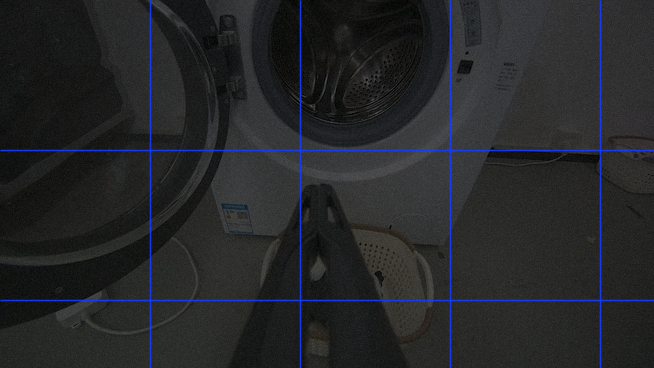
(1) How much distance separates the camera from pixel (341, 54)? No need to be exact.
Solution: 75 cm
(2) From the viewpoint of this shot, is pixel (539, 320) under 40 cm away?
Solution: no
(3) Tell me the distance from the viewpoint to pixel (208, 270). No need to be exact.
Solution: 64 cm
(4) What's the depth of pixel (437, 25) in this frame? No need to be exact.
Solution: 40 cm
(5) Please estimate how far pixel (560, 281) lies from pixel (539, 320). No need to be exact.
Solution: 16 cm
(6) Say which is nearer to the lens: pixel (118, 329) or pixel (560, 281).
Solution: pixel (118, 329)
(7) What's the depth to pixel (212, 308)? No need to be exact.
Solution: 56 cm
